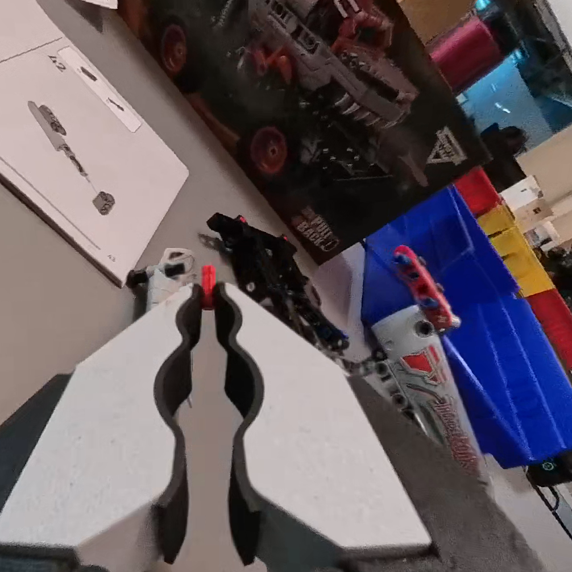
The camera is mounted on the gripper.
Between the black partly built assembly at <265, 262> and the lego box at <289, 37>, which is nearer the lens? black partly built assembly
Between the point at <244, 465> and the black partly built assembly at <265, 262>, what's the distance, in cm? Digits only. 19.9
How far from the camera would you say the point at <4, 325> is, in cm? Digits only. 13.2
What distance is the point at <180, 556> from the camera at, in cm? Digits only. 14.3
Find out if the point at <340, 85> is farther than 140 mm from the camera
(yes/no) Yes
